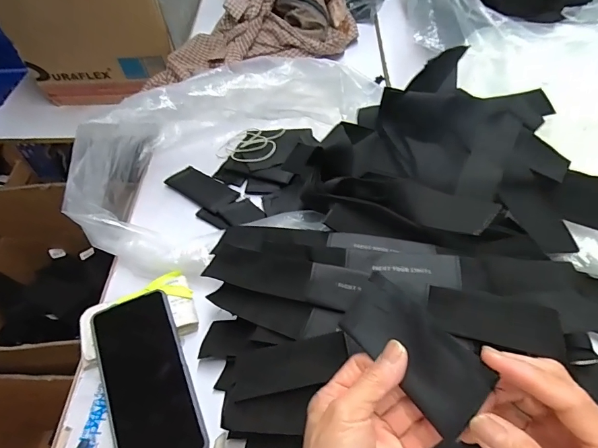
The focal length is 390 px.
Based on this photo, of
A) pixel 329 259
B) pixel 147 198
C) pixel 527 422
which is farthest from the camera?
pixel 147 198

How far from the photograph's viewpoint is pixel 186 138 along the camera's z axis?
2.037ft

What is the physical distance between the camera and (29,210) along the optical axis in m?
0.987

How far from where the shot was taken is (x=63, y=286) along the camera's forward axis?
103.3cm

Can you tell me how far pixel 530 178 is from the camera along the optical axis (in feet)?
1.344

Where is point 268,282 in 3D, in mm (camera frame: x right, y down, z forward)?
(-28, 54, 362)

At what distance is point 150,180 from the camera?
1.845 ft

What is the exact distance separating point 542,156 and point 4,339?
3.739 feet

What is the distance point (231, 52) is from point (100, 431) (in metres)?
0.609

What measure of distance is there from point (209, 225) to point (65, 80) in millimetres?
540

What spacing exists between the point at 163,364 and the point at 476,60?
1.669 feet

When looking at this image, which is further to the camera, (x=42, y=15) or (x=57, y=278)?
(x=57, y=278)

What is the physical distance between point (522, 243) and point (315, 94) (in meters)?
0.312

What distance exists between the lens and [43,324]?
99.8 cm

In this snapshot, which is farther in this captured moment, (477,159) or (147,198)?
(147,198)

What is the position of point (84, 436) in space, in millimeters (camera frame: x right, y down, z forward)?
(-201, 199, 367)

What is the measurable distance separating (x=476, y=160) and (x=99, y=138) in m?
0.435

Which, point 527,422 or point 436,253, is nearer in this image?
point 527,422

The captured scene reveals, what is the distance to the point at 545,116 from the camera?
42.8cm

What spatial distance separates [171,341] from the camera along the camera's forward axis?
0.395 m

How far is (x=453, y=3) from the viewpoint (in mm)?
527

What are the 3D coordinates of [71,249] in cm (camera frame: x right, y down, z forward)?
(-64.2, 7.1, 110.8)

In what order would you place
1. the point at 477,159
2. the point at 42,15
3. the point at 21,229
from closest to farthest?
1. the point at 477,159
2. the point at 42,15
3. the point at 21,229
